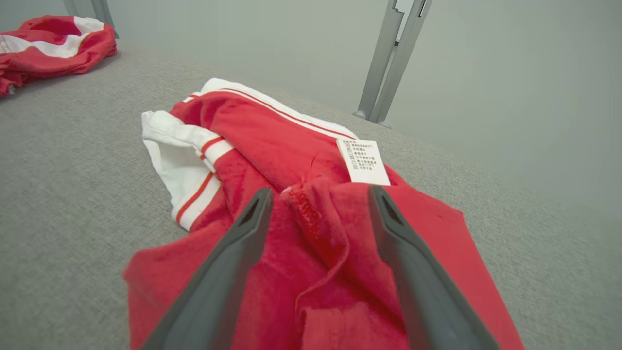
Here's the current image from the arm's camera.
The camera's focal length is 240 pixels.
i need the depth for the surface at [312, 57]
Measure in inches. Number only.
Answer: 23.7
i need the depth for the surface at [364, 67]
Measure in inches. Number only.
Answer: 22.0
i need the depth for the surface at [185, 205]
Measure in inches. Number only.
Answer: 5.8
